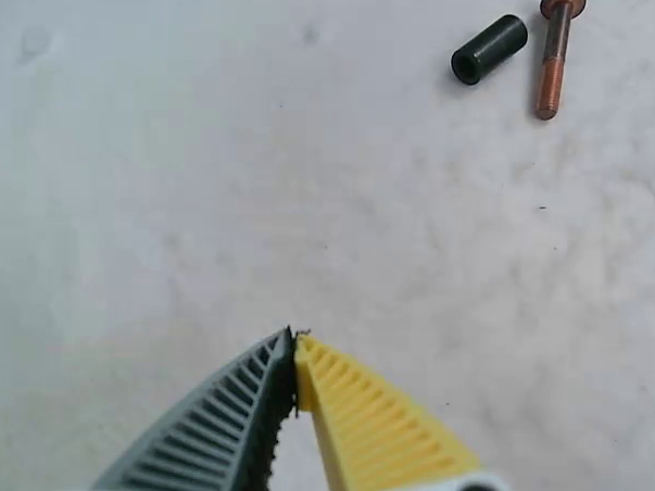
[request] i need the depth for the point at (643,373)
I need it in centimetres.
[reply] 17.3 cm
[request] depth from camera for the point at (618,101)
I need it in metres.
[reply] 0.224 m
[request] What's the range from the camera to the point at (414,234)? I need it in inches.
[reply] 7.8 in
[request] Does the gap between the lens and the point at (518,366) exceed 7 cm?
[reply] yes
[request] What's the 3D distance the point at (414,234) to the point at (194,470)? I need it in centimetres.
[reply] 13.4 cm
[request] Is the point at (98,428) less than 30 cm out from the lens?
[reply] yes
